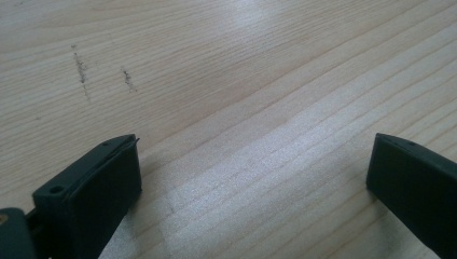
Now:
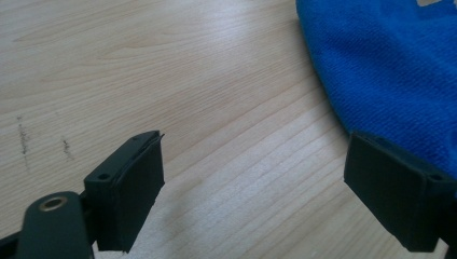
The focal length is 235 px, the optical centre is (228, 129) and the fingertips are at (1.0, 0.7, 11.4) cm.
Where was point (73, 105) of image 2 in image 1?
[131, 35]
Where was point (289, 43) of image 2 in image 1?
out of view
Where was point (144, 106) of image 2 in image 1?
[211, 38]
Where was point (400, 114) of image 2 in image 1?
out of view
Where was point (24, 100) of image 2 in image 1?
[77, 29]
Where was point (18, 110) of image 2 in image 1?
[72, 39]
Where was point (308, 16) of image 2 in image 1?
out of view
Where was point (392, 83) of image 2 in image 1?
out of view
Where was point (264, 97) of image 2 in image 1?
[351, 34]
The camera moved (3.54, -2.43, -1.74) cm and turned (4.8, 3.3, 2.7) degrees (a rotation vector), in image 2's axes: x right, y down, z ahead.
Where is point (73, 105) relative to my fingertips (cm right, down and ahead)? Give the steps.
Same point in image 1: (131, 35)
Lens distortion: small
Corrected for the turn = (131, 35) rotated by (-4.8, -3.3, -2.7) degrees = (114, 60)
Disparity in y = 60 - 105 = -45 px
Pixels from centre = 60 - 129 = -69 px
Depth = (focal length × move down - pixels from centre × move ahead) / disparity = (235 × (-2.43) - (-69) × (-1.74)) / (-45) = (-571.05 - 120.06) / (-45) = -691.11 / (-45) = 15.4 cm
Right of the camera = (x - centre x) × depth / focal length = (73 - 228) × 15.4 / 235 = -10.2 cm
Down from the camera = (y - centre y) × depth / focal length = (105 - 129) × 15.4 / 235 = -1.6 cm
From the fingertips = (right, down, depth) - fingertips = (-10.2, -1.6, 15.4) - (1.0, 0.7, 11.4) = (-11.2, -2.3, 4.0) cm
If I closed now, would that point be between the fingertips? no
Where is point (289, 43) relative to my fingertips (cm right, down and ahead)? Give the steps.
Same point in image 1: out of view, so can't triangulate
Estimated depth ≈ 18.8 cm
Right of the camera = (x - centre x) × depth / focal length = (289 - 228) × 18.8 / 235 = 4.9 cm
Down from the camera = (y - centre y) × depth / focal length = (43 - 129) × 18.8 / 235 = -6.9 cm
From the fingertips = (right, down, depth) - fingertips = (4.9, -6.9, 18.8) - (1.0, 0.7, 11.4) = (3.9, -7.6, 7.4) cm
If I closed now, would that point be between the fingertips? no
